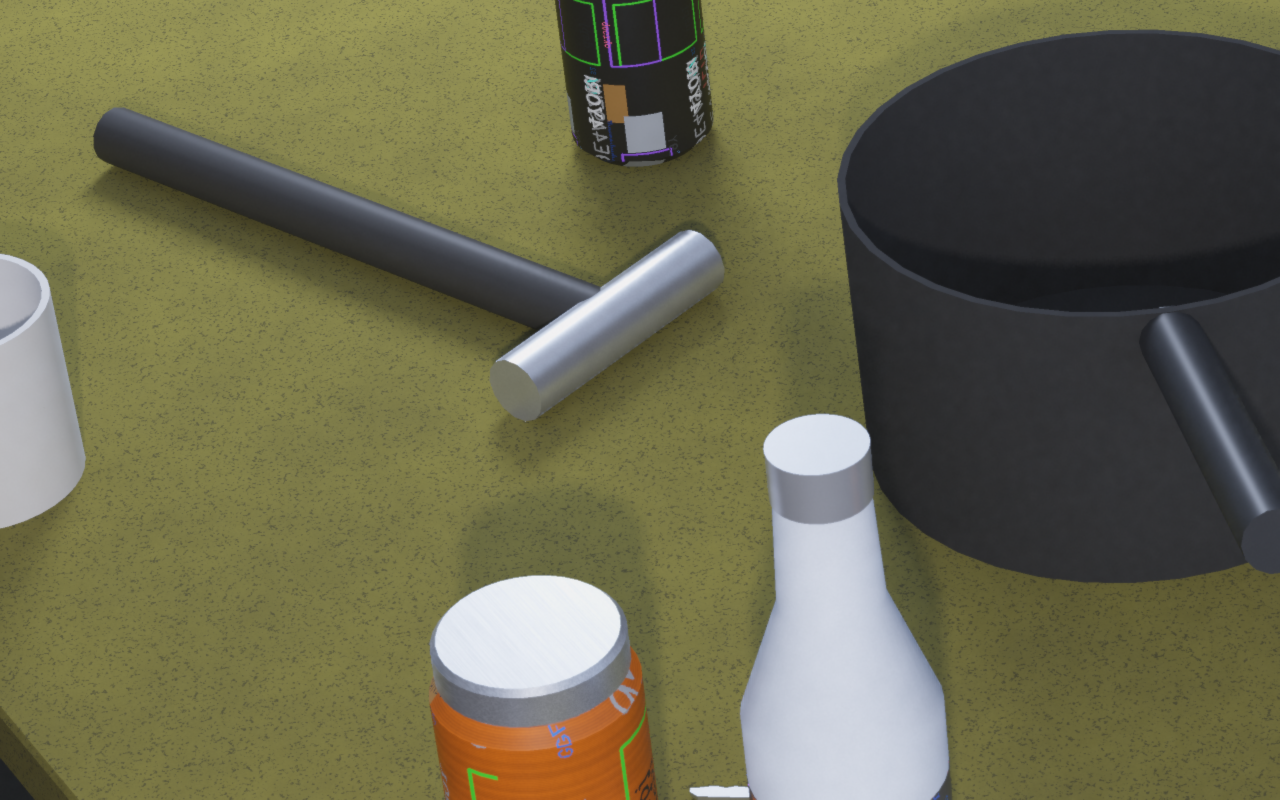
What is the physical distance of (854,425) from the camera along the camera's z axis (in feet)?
3.952

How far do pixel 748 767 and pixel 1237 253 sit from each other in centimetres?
46.9

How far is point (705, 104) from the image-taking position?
5.875 feet

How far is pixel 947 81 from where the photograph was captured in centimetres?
160.3

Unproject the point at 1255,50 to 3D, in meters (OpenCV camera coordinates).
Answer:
(0.230, -0.131, 1.592)

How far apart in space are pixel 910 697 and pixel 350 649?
35.2cm

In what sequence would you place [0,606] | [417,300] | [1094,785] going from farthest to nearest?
[417,300]
[0,606]
[1094,785]

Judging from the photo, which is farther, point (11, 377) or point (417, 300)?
point (417, 300)

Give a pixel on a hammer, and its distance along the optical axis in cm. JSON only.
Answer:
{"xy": [437, 258], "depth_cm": 170.7}

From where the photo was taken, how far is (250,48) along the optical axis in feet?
6.283

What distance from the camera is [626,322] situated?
1.656m

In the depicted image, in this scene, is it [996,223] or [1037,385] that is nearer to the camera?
[1037,385]

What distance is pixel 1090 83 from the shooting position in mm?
1623

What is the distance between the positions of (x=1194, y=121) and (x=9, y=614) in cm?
48.4

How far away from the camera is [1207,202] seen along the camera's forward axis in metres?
1.640

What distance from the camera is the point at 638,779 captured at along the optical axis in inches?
51.21

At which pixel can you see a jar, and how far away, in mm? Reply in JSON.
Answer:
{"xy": [539, 696], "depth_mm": 1265}

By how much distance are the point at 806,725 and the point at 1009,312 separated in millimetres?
278

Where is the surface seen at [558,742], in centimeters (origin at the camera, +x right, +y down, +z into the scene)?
(-2.4, 10.2, 127.3)
